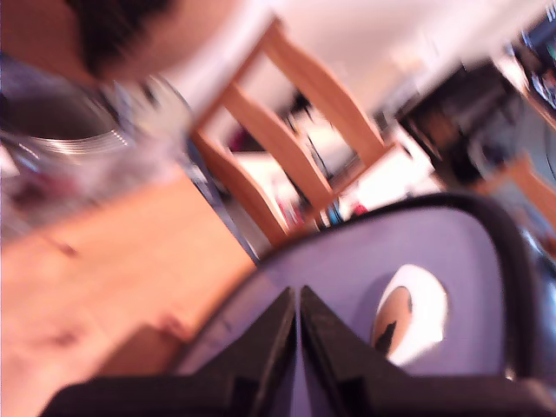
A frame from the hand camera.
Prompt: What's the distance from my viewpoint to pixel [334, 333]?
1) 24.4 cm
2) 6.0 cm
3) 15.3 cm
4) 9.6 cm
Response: 4

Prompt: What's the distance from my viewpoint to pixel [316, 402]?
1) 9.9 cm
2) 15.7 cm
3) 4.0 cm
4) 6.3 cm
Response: 1

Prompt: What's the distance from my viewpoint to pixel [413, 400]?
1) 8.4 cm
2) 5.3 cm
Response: 2

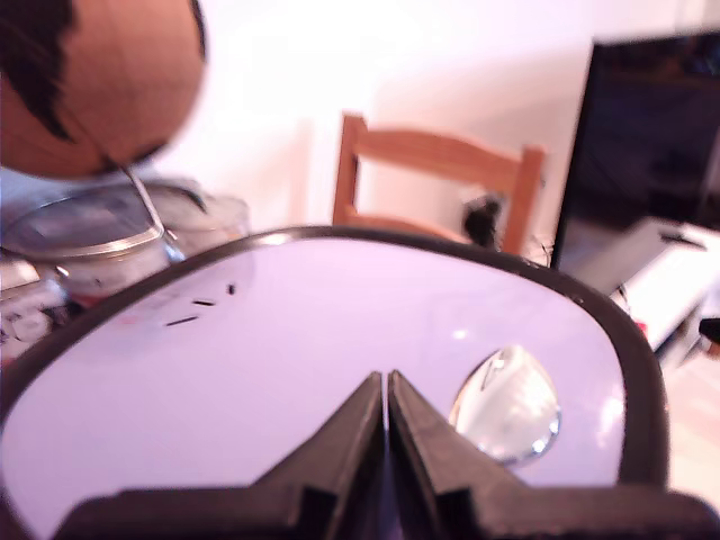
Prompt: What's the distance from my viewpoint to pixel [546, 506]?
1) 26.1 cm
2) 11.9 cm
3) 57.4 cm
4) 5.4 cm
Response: 4

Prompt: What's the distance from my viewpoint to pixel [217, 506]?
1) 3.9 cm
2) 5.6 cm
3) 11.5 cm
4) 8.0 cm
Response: 2

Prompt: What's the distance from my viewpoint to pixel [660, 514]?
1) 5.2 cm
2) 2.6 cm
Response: 1

